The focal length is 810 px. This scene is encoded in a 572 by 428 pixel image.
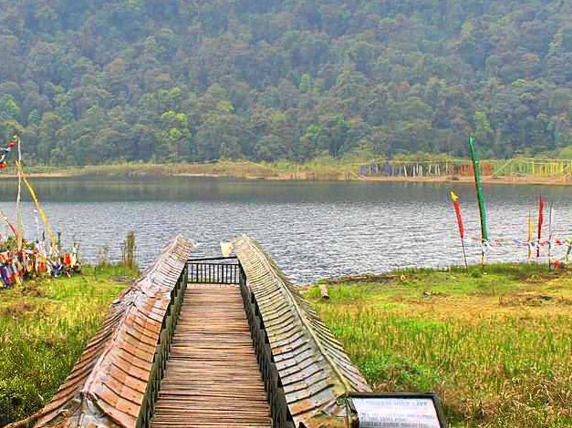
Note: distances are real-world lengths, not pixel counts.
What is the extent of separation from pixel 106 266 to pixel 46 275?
3.42 metres

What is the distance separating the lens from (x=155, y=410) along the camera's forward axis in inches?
336

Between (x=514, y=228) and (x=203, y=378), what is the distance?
35084 millimetres

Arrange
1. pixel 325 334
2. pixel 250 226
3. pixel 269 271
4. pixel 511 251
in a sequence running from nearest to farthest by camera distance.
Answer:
pixel 325 334, pixel 269 271, pixel 511 251, pixel 250 226

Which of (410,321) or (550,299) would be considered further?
(550,299)

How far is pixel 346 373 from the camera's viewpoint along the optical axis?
6.30 m

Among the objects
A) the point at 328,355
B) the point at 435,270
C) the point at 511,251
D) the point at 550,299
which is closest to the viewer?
the point at 328,355

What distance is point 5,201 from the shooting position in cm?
5456

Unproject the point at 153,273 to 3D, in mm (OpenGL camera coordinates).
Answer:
(-1811, -817, -11004)

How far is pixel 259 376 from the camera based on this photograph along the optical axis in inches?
387

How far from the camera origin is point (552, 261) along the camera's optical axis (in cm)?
2828

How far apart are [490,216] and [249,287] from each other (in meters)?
39.0

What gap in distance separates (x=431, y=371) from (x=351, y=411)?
6.52 m

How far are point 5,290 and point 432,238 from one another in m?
24.0

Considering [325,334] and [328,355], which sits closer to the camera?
[328,355]

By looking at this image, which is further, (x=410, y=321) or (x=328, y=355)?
(x=410, y=321)

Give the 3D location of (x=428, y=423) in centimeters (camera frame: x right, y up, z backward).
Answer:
(87, -129, -505)

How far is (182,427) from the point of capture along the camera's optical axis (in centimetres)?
814

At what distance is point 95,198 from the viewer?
195 ft

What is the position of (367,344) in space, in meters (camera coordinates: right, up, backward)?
(1.29, -2.09, -13.12)

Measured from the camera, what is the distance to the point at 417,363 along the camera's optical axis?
11.9 m

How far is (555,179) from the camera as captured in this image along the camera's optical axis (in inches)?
3077

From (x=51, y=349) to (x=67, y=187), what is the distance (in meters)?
63.8
